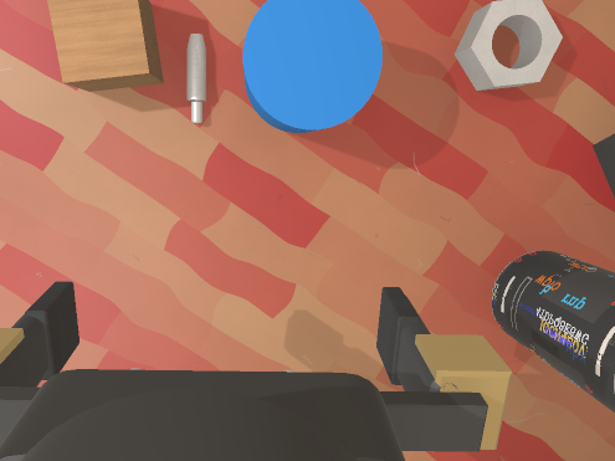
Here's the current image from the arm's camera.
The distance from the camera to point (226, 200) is 269 mm.
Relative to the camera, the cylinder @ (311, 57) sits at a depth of 203 mm.
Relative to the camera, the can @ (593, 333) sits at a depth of 209 mm.
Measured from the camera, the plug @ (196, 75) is 248 mm away.
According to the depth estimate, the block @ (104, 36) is 215 mm from the camera.
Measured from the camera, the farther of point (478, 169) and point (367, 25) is point (478, 169).
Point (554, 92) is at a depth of 279 mm.
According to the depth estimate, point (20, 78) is 248 mm from the camera.
